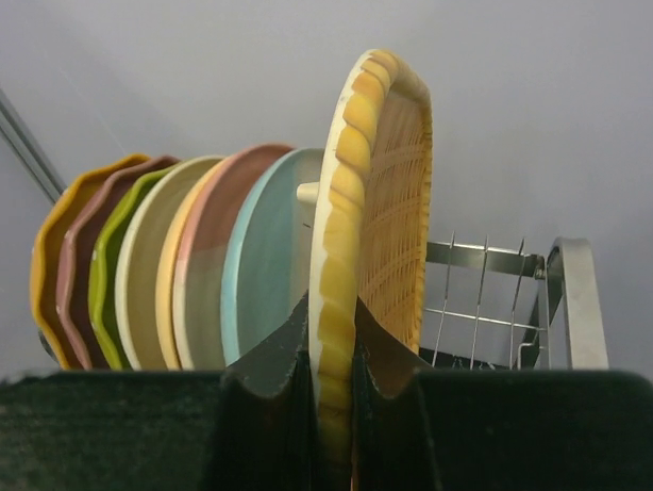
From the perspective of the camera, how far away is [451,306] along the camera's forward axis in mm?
626

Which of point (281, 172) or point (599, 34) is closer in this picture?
point (281, 172)

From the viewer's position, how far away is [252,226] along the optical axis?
22.0cm

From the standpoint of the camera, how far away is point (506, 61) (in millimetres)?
373

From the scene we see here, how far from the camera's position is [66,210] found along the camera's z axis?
287 millimetres

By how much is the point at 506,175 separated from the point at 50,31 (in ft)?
1.951

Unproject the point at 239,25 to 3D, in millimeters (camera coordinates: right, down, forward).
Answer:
(-92, -234, 442)

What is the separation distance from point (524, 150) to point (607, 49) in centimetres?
11.0

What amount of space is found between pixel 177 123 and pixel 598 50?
0.488 m

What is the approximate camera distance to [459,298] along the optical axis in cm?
61.0

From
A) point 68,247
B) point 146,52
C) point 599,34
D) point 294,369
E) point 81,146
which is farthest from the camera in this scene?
point 81,146

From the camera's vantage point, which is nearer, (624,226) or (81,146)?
(624,226)

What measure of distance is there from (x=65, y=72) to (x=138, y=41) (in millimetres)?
160

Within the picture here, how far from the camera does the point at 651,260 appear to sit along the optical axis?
450mm

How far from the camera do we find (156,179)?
28.8 cm

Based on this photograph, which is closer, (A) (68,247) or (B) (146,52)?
(A) (68,247)

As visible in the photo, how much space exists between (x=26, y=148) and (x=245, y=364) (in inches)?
32.43

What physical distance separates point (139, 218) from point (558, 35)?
0.362m

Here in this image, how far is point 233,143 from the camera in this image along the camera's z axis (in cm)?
55.8

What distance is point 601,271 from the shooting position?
19.07 inches

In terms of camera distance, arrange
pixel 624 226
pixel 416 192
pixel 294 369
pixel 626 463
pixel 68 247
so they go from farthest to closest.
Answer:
pixel 624 226, pixel 68 247, pixel 416 192, pixel 294 369, pixel 626 463

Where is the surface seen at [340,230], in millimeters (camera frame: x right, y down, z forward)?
(3, -3, 92)

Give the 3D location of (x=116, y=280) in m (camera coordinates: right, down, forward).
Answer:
(-0.125, 0.021, 0.250)
